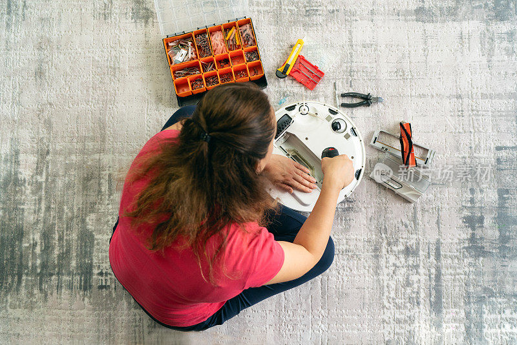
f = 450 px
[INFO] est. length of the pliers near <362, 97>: 0.14 m
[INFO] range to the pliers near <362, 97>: 1.52 m
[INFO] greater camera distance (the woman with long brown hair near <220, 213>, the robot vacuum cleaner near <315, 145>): the robot vacuum cleaner
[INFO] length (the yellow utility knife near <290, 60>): 0.15 m
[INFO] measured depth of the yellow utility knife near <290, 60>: 1.52 m
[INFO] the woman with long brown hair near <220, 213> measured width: 0.46 m
